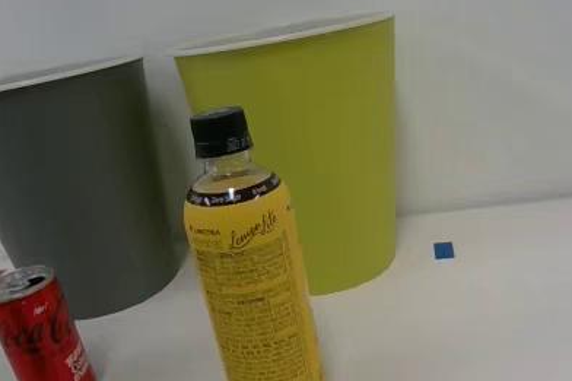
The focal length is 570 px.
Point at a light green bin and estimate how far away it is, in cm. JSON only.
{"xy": [311, 151], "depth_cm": 47.2}
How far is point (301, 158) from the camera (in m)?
0.475
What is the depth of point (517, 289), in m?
0.495
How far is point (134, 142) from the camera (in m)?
0.538
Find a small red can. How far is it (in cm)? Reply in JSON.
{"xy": [37, 336], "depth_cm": 40.5}
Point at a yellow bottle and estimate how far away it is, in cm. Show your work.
Location: (256, 289)
Edge pixels: (200, 285), (303, 263)
Size in pixels = √((303 - 200)² + (285 - 263)²) = 105 px
Actual size ≈ 6.2 cm
Distance from the camera = focal length · actual size / size in pixels = 570 · 6.2 / 105 = 33.7 cm
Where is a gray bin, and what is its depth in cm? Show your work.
Location: (78, 181)
Edge pixels: (40, 75), (96, 317)
Size in pixels = √((96 - 40)² + (317 - 75)²) = 248 px
Actual size ≈ 23.5 cm
Distance from the camera = focal length · actual size / size in pixels = 570 · 23.5 / 248 = 54.0 cm
